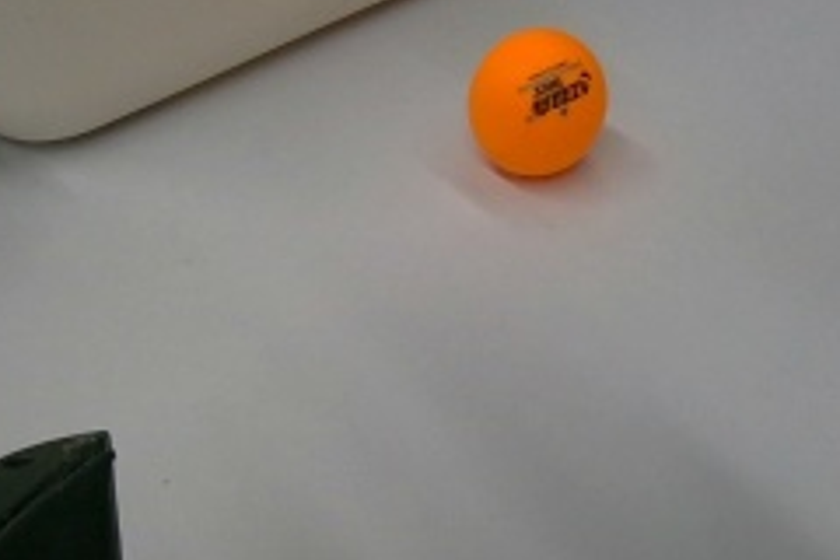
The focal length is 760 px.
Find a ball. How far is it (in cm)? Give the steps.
Position in the image: (537, 99)
Edges: (539, 29), (539, 176)
Size in the image = 176 - 29 = 147 px
Actual size ≈ 3.9 cm
Distance = focal length * actual size / size in the image = 760 * 3.9 / 147 = 20.2 cm
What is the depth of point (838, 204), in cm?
21.7
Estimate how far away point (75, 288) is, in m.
0.217
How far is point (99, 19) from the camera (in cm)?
22.9
